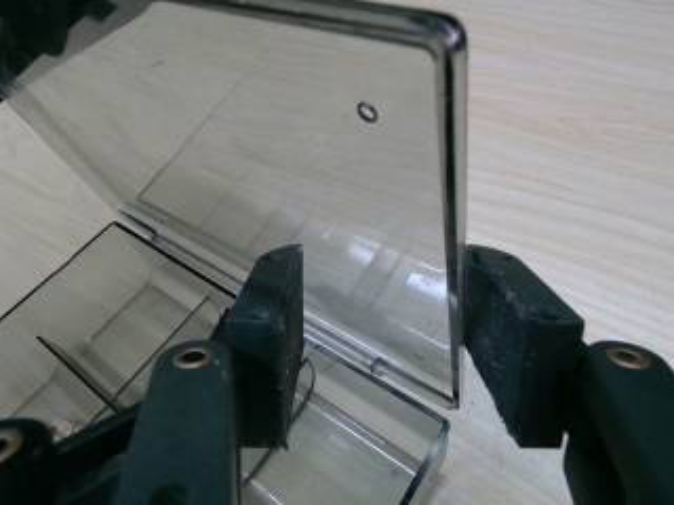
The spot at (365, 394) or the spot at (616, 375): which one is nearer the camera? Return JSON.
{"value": "spot at (616, 375)"}

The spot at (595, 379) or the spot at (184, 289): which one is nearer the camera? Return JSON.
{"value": "spot at (595, 379)"}

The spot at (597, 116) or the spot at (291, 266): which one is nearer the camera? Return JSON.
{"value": "spot at (291, 266)"}

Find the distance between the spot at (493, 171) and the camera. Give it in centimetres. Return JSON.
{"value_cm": 26.3}

